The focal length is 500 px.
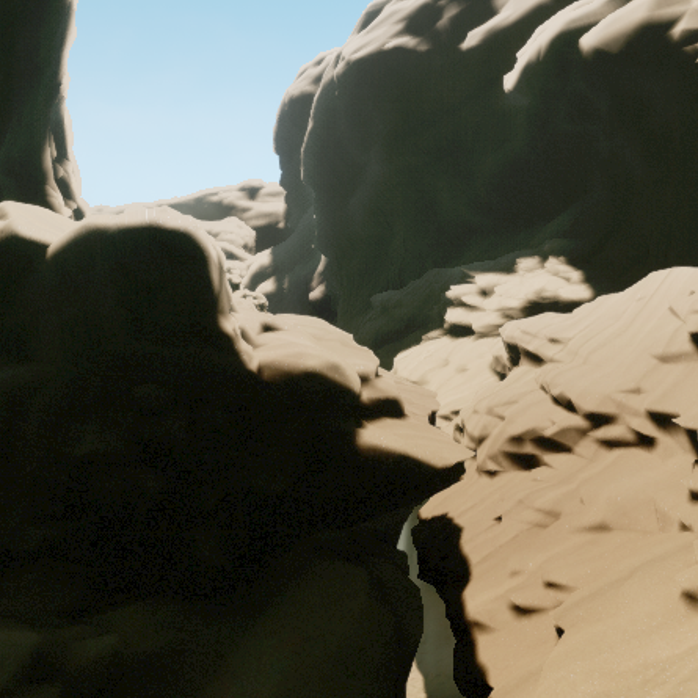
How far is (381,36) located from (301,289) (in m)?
39.7

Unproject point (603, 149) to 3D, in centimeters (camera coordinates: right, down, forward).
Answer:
(1382, -1083, 2787)

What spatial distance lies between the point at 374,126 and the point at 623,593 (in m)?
47.5

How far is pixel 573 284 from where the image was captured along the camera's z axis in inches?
956

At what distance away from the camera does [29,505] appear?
6053 millimetres

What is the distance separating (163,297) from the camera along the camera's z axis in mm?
5985

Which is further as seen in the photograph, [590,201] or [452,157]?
[452,157]

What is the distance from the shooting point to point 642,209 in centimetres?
2450

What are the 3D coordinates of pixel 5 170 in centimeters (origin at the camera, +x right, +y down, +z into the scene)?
(-1632, -846, 2355)

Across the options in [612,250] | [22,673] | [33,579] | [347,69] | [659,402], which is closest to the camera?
[22,673]

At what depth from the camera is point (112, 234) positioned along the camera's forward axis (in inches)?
234

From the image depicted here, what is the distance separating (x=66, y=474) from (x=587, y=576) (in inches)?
323

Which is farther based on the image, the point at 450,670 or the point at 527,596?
the point at 450,670

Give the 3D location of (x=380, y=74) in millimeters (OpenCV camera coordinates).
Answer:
(2735, -24322, 45014)

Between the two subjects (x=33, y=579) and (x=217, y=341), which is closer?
(x=217, y=341)

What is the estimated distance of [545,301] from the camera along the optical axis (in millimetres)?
24209

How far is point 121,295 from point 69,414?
180cm

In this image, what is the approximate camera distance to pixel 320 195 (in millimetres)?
61973

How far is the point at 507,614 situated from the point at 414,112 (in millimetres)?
41429

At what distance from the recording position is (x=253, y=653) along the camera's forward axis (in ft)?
20.8

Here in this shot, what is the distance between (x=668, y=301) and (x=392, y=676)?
11344 mm

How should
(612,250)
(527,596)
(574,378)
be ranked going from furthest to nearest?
(612,250), (574,378), (527,596)

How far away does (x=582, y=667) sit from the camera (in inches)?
242
